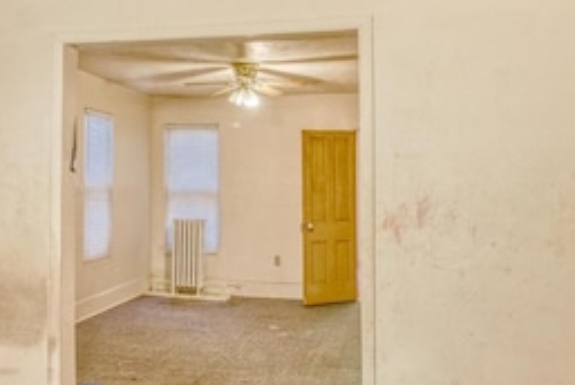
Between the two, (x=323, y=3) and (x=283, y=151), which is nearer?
(x=323, y=3)

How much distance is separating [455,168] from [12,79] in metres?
2.29

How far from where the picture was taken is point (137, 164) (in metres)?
7.71

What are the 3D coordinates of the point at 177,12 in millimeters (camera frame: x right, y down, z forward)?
(-564, -914, 3397)

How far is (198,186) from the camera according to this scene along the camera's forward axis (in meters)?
8.05

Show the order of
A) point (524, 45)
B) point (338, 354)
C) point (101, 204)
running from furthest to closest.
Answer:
point (101, 204)
point (338, 354)
point (524, 45)

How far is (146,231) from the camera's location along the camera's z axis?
798cm

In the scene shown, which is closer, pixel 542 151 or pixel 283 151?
pixel 542 151

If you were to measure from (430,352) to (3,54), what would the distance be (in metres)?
2.63

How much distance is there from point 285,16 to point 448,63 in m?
0.78

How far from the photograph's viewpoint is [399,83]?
3.24 m

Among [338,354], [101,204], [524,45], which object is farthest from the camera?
[101,204]

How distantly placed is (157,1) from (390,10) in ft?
3.76

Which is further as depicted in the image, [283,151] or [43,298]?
[283,151]

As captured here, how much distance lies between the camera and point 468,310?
10.5 feet

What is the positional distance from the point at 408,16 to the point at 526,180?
0.90 m

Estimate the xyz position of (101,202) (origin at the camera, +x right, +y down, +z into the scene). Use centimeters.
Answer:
(-194, 10, 688)

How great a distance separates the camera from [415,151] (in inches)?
127

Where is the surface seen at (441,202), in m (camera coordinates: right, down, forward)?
(0.68, 0.04, 3.23)

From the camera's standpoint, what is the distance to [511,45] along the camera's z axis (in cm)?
317

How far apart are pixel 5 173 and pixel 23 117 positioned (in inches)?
12.5

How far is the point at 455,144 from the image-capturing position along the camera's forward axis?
321 centimetres

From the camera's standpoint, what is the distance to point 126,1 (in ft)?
11.3
